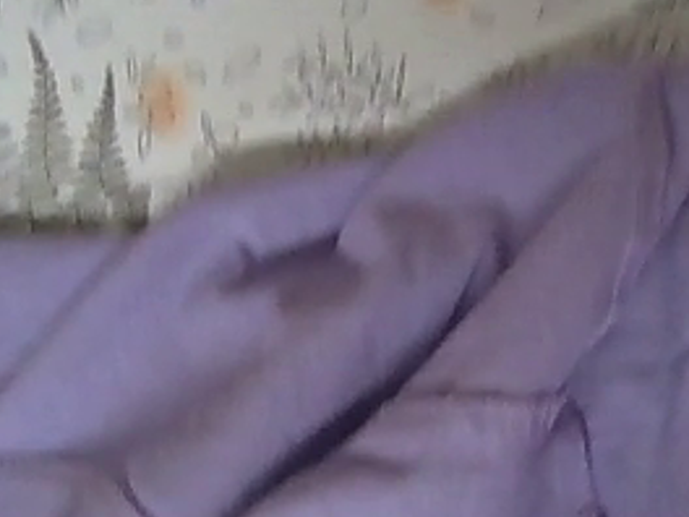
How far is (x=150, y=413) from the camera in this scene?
248 millimetres

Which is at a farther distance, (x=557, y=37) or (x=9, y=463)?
(x=9, y=463)

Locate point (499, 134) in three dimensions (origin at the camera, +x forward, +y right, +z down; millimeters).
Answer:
(228, 35, -28)

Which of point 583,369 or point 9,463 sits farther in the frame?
point 9,463

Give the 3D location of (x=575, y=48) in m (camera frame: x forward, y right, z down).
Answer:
(0.231, 0.053, -0.048)

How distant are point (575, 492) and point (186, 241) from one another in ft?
0.357

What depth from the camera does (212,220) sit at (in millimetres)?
249

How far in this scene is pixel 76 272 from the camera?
10.43 inches

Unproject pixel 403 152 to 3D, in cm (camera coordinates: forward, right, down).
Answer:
(24.0, 1.4, -2.5)

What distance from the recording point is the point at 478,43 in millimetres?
240

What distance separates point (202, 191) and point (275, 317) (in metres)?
0.046

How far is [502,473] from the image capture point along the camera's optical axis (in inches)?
7.55

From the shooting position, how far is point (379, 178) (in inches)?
9.00

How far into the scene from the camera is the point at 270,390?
217mm

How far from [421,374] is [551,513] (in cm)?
4.1

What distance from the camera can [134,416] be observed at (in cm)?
25.0

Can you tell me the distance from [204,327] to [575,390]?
0.088m

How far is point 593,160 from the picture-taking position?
0.217m

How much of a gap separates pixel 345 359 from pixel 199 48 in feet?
0.330

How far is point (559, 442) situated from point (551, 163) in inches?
2.39
